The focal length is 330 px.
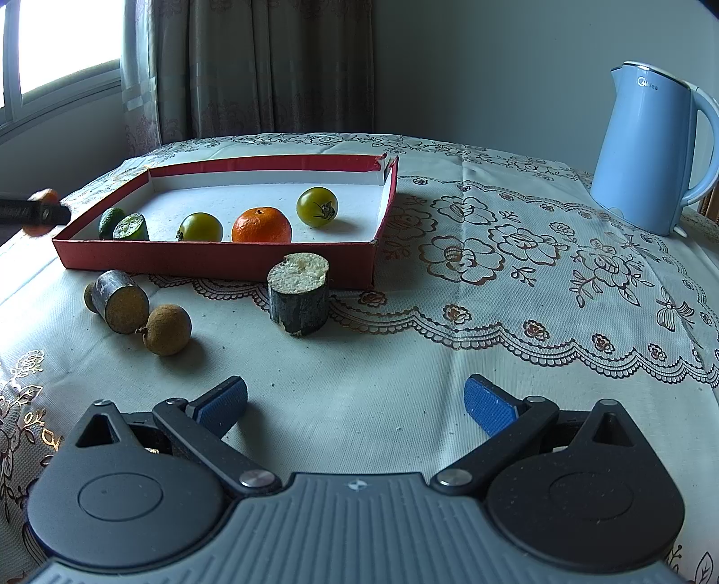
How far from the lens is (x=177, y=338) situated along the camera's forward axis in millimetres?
163

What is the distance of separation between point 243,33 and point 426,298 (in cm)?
94.6

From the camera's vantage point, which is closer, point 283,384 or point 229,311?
point 283,384

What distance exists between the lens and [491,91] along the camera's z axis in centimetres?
89.6

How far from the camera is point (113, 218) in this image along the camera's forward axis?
26.4 cm

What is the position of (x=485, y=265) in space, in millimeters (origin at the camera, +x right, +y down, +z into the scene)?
(96, -25, 238)

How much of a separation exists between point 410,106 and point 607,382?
123.1 cm

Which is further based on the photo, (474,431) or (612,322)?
(612,322)

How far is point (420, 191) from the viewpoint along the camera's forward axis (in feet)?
1.150

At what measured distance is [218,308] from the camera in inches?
7.98

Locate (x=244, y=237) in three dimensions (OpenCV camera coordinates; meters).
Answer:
(-0.076, -0.041, 0.219)

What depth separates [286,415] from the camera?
143mm

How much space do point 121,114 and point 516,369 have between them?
108.9cm

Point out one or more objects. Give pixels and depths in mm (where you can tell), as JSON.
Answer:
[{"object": "blue kettle", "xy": [647, 148]}, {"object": "tray", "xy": [216, 261], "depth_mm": 210}, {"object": "whole lime", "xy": [109, 221], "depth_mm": 261}]

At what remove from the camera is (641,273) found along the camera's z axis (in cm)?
23.4

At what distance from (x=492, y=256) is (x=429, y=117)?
1.063m

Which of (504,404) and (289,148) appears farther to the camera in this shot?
(289,148)

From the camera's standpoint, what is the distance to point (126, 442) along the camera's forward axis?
0.203ft
